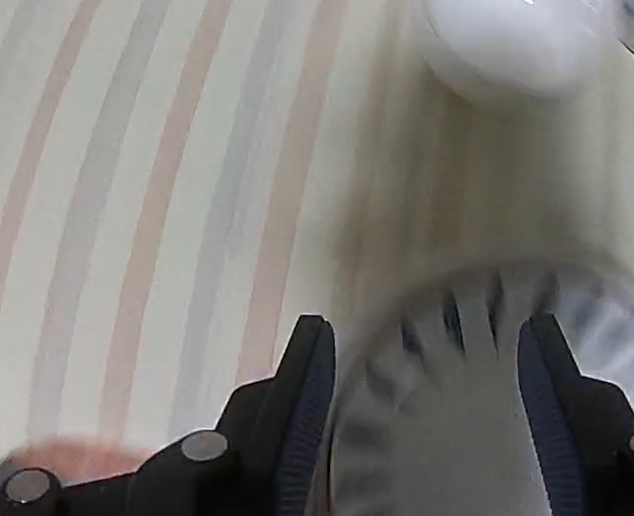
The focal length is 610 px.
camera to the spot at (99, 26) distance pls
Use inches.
12.7

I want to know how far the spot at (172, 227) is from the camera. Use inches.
11.9

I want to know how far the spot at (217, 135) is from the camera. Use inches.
12.3

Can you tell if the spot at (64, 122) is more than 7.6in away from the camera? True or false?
True

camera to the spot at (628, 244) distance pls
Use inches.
12.4

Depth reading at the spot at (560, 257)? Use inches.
12.2

